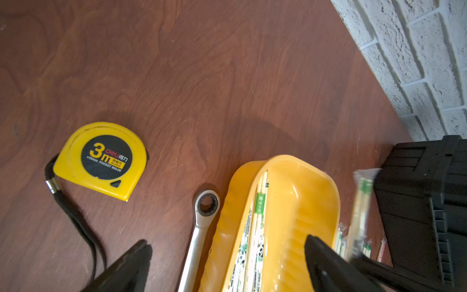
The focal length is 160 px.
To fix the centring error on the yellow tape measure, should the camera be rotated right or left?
left
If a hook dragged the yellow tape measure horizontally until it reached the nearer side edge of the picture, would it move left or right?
left
